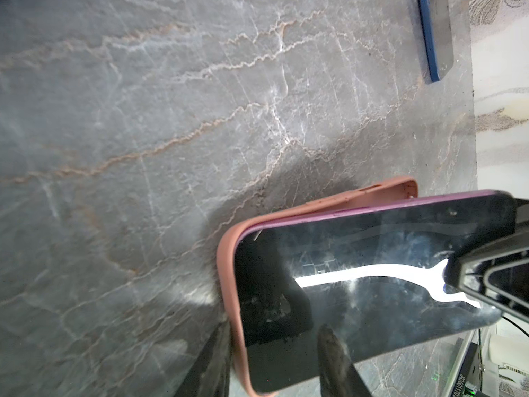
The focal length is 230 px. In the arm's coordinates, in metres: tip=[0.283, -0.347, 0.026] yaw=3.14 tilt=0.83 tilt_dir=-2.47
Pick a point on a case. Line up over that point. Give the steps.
Case: pixel (227, 269)
Spot straight below the gripper: (268, 331)
Error right in the picture ≈ -0.016 m
Error up in the picture ≈ 0.025 m
Picture right, in the arm's axes = (cos(yaw), sin(yaw)) = (cos(3.14), sin(3.14)) = (-1.000, 0.002)
Picture up, in the arm's axes = (-sin(yaw), cos(yaw)) = (-0.002, -1.000)
Move = error right * picture right + error up * picture up = -0.016 * (-1.000, 0.002) + 0.025 * (-0.002, -1.000) = (0.016, -0.025) m
Goal = tip + move = (0.283, -0.347) + (0.016, -0.025) = (0.299, -0.372) m
Distance to move = sqrt(0.016^2 + (-0.025)^2) = 0.030 m
Lined up to begin with (within 0.02 m)? 0.030 >= 0.02, so no
